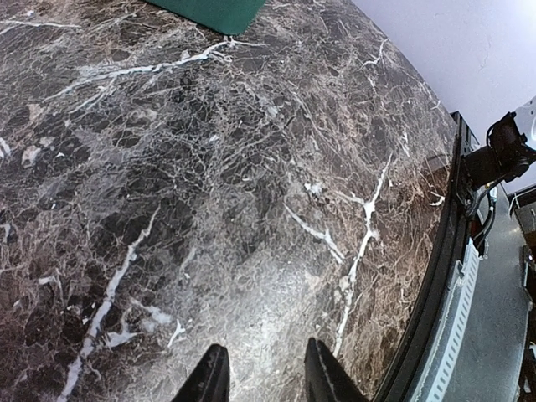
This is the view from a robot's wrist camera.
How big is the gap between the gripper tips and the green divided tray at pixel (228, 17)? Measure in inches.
11 inches
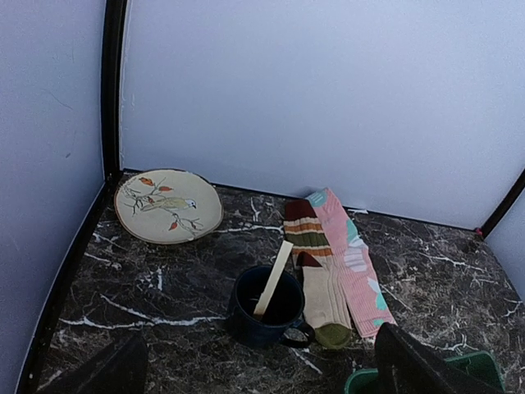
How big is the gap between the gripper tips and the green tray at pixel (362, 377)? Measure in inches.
10 inches
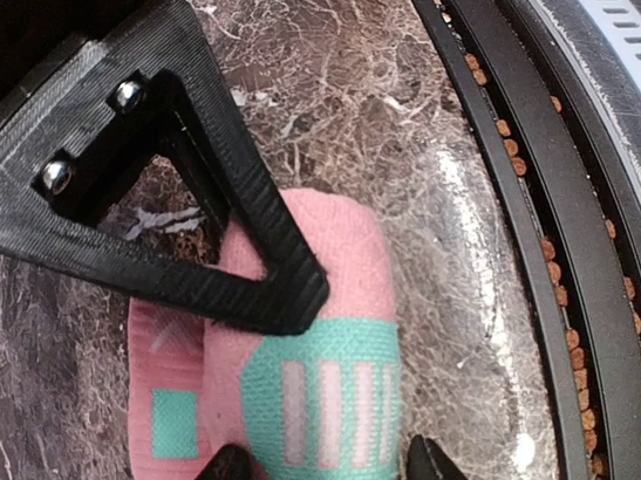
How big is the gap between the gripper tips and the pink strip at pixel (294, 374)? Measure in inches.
1 inch
